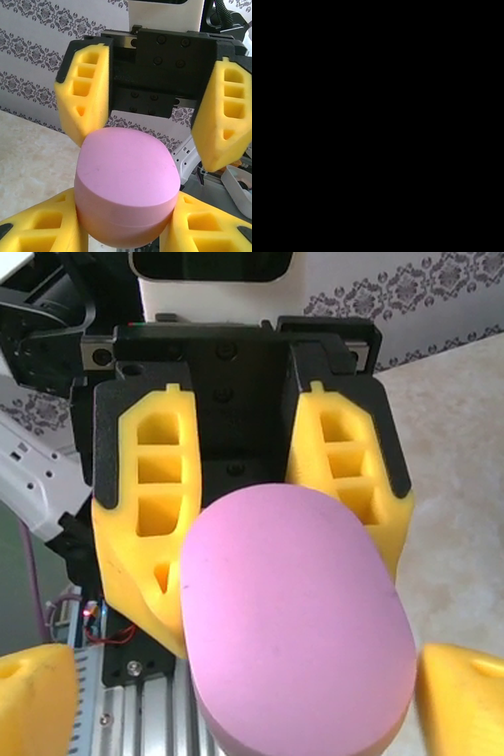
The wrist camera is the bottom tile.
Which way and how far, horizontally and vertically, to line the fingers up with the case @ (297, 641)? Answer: Go 0.8 centimetres right and 1.0 centimetres up.
